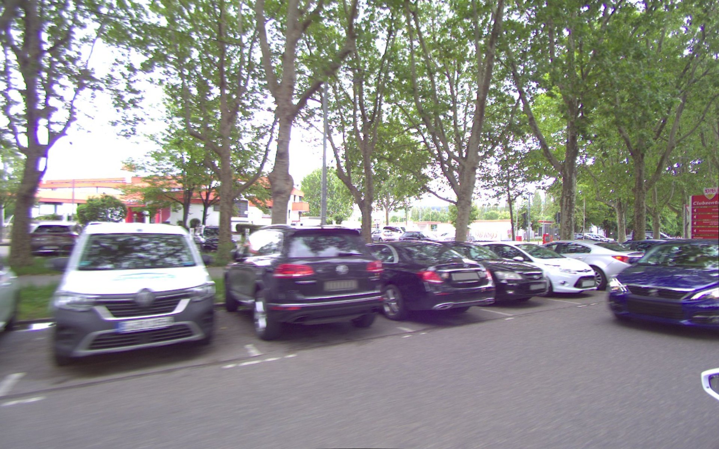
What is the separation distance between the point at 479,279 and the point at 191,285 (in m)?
4.67

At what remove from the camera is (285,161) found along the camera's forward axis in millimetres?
10135

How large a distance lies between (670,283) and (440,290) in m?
3.76

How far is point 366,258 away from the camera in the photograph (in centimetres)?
549

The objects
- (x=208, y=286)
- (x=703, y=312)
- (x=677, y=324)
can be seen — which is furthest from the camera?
(x=677, y=324)

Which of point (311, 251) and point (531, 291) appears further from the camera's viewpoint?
point (531, 291)

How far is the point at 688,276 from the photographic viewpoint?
235 inches

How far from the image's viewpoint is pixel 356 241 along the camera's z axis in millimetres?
5461

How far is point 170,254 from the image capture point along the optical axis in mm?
6631

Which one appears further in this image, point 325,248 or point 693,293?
point 693,293

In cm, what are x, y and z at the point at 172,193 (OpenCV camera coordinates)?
(-1841, -317, 3584)

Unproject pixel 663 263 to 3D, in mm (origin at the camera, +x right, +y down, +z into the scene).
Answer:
(5390, 619, 6597)

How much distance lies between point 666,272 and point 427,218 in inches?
2244

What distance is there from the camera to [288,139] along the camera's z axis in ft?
33.5

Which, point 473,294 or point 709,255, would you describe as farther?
point 709,255

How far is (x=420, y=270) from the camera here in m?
6.40

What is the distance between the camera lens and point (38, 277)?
11275 mm

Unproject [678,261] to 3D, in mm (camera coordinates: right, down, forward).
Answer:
(5536, 577, 6446)

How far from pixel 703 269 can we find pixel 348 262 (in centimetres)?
590

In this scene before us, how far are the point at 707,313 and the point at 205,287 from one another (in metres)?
7.66

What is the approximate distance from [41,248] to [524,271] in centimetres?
1910

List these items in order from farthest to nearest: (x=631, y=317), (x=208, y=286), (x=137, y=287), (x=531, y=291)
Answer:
1. (x=531, y=291)
2. (x=631, y=317)
3. (x=208, y=286)
4. (x=137, y=287)

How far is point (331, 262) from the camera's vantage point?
17.2ft
